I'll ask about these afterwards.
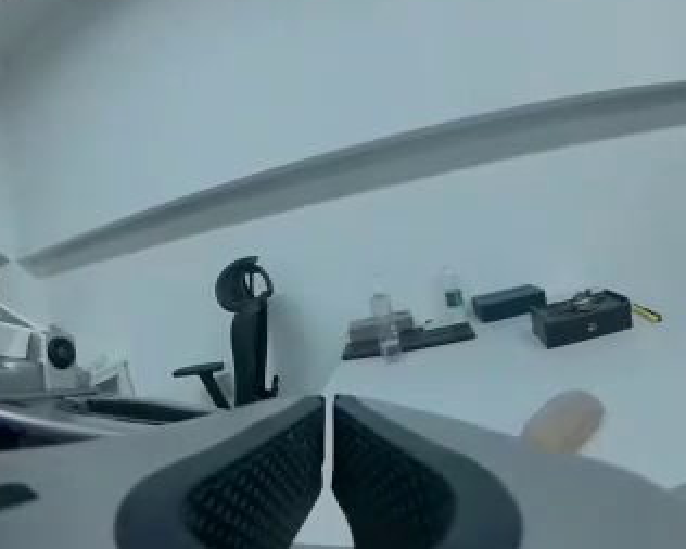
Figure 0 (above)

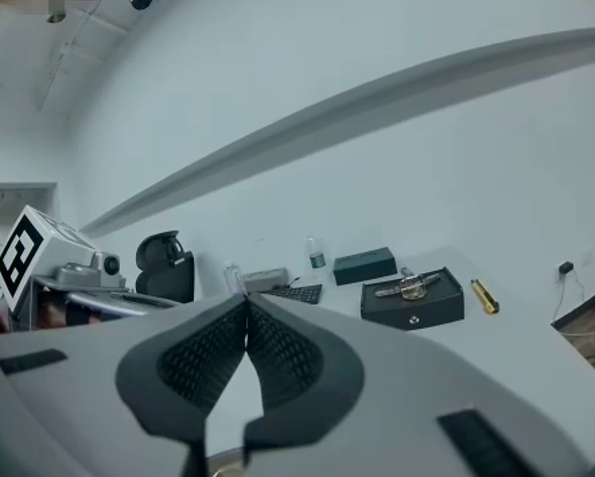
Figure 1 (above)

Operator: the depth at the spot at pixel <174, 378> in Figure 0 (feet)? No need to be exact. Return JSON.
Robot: {"value_ft": 5}
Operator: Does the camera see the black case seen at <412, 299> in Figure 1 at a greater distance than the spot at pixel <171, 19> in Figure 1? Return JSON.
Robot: {"value": false}
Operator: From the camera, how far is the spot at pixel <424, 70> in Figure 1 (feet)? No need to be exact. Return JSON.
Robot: {"value_ft": 2}
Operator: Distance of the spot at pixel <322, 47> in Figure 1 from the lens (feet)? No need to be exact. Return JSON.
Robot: {"value_ft": 2}
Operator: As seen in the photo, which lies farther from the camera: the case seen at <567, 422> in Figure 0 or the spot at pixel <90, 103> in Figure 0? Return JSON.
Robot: {"value": "spot at pixel <90, 103> in Figure 0"}
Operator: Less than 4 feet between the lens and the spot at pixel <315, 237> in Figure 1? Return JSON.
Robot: {"value": true}
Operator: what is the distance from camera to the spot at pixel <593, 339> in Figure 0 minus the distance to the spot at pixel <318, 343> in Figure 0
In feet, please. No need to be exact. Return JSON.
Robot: {"value_ft": -2}
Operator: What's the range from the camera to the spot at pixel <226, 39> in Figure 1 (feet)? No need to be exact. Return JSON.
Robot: {"value_ft": 2}
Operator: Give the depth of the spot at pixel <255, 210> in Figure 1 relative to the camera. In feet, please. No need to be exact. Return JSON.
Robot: {"value_ft": 3}
